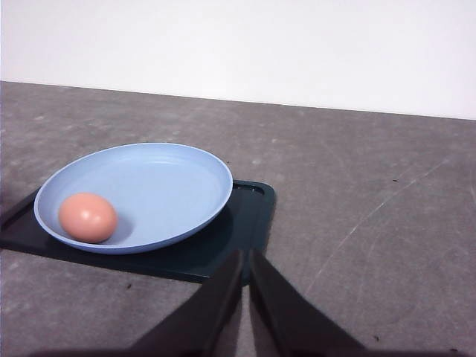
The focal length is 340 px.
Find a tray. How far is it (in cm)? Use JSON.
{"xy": [240, 227], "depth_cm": 34.7}
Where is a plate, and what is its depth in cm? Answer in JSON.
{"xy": [166, 190], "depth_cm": 39.1}
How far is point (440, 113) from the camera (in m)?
0.668
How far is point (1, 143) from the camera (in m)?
0.511
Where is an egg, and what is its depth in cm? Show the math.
Pixel: (86, 216)
Opposite edges: (67, 197), (108, 237)
Size in pixels = √((108 − 67)² + (237 − 197)²) = 57 px
True size ≈ 5.3 cm
Depth = focal length × true size / size in pixels = 340 × 5.3 / 57 = 31.6 cm
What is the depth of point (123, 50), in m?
0.728
